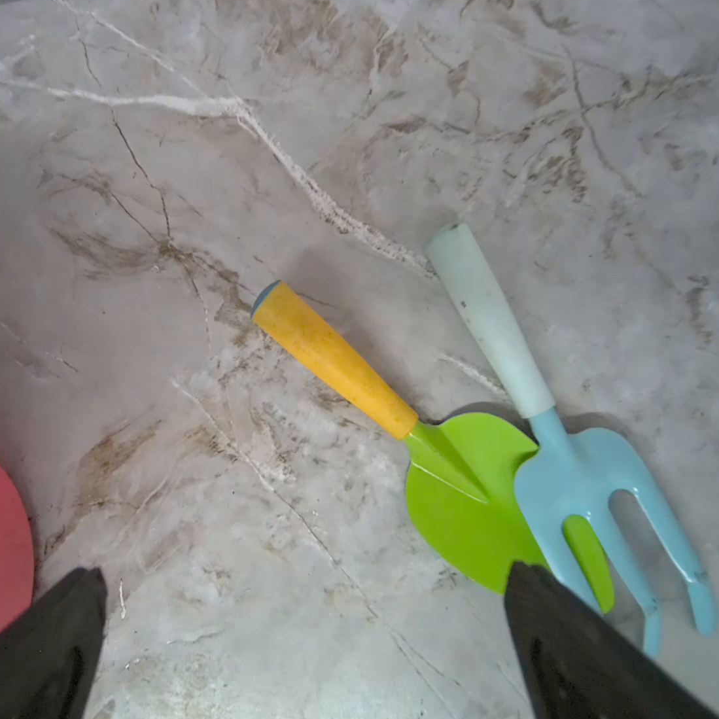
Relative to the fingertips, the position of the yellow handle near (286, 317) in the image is higher.
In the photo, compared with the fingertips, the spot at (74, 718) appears lower.
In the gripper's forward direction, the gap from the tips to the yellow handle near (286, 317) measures 14 cm.
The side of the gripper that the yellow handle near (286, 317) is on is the left.
